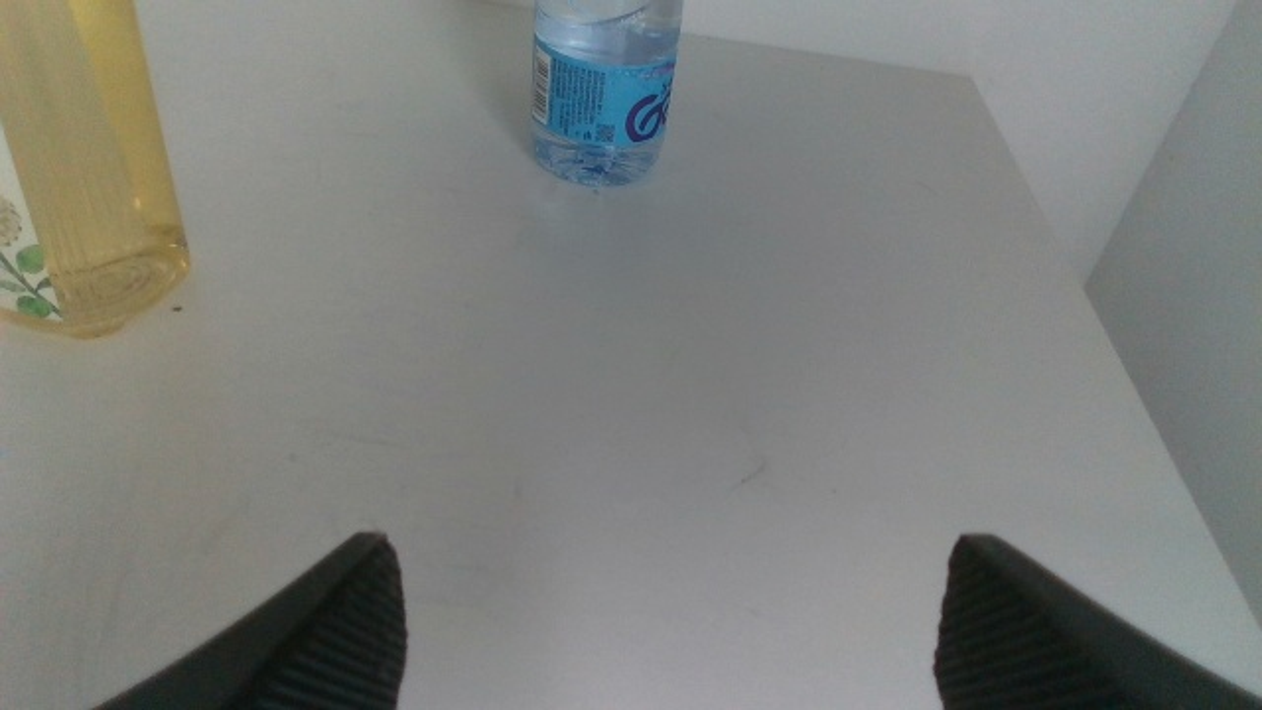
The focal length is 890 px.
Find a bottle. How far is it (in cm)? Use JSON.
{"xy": [606, 40], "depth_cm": 37.5}
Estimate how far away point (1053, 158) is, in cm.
63.5
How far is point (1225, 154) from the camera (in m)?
0.555
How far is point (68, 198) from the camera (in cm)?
28.4
